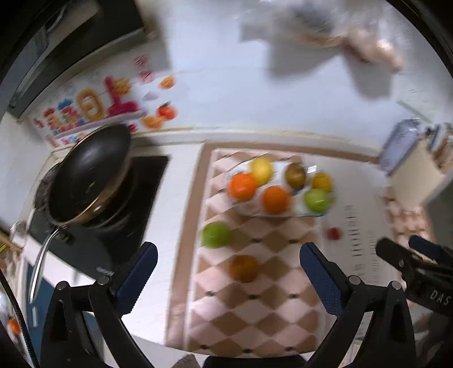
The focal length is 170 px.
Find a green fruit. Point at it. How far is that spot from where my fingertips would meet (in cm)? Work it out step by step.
Where the fingertips would meet: pixel (227, 237), depth ≈ 13.1 cm
Green fruit: pixel (216, 233), depth ≈ 31.6 cm
Ahead = object depth - fingertip depth = 31.6 - 13.1 = 18.5 cm
Right of the fingertips ≈ -2.1 cm
Down from the fingertips ≈ 4.1 cm
Total distance = √(ahead² + right² + down²) = √(18.5² + (-2.1)² + 4.1²) = 19.1 cm
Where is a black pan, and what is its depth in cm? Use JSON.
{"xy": [88, 178], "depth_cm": 38.6}
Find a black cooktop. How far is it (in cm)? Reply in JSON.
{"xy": [96, 252], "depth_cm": 33.1}
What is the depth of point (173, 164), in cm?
47.7
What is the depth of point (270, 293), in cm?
28.8
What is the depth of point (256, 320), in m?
0.26
